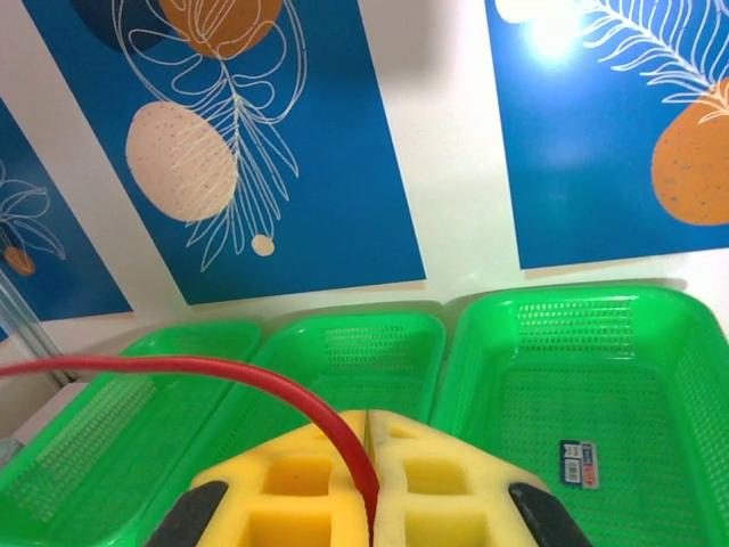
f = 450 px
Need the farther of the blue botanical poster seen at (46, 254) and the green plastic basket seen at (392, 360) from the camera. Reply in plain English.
It's the blue botanical poster.
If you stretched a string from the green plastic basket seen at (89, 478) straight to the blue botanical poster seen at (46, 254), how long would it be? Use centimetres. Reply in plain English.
Just about 39.7 cm.
